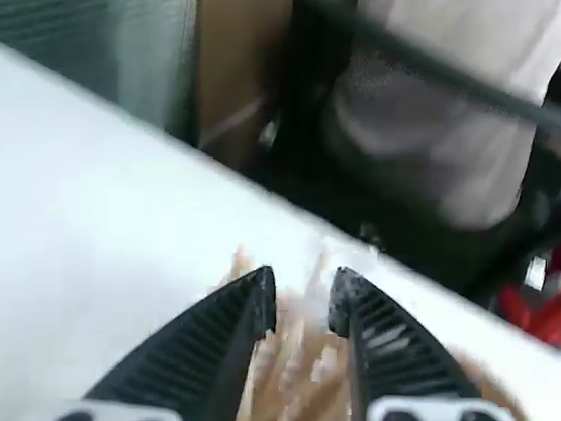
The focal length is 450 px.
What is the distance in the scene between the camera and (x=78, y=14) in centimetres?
89.1

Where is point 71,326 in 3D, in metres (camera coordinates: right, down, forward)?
(-0.153, 0.085, 0.342)

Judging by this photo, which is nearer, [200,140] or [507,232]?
[507,232]

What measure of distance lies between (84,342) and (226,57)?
106.1cm

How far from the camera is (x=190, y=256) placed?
41.2 centimetres

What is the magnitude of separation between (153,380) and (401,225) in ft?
2.256

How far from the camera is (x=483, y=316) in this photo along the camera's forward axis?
0.446 meters

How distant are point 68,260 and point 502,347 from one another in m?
0.394

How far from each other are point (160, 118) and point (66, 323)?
3.167 feet

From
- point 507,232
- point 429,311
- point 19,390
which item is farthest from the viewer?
point 507,232

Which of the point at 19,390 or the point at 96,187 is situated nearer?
the point at 19,390

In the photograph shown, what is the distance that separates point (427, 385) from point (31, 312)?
333 millimetres

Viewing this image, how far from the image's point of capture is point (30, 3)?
80.7cm

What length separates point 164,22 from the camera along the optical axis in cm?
106.7

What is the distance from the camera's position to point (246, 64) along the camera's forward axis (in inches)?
53.01

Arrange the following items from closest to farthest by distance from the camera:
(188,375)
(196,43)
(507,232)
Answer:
1. (188,375)
2. (507,232)
3. (196,43)

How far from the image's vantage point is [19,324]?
334 millimetres

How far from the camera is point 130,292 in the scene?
374 millimetres

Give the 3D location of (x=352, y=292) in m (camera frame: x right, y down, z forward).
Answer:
(0.019, 0.022, 0.119)

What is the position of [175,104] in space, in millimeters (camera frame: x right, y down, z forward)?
(-285, -289, 1249)

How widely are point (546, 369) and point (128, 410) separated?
1.482 feet

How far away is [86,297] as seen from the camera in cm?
36.1
